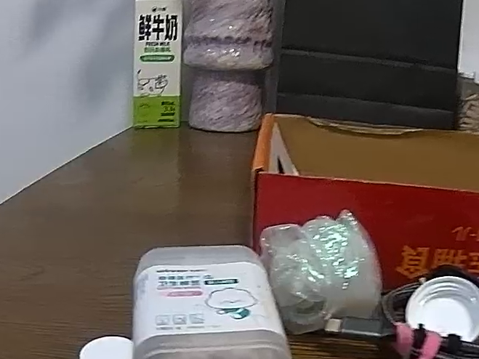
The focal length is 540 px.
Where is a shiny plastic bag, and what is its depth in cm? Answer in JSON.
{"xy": [320, 266], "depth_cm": 25.6}
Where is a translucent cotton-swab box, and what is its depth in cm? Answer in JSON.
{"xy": [208, 331], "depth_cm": 20.8}
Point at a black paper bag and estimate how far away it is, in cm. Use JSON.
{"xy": [368, 30], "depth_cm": 70.5}
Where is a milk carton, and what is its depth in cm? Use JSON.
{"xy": [155, 55], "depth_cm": 75.1}
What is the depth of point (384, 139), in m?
0.502
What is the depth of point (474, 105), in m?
0.733
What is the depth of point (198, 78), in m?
0.760
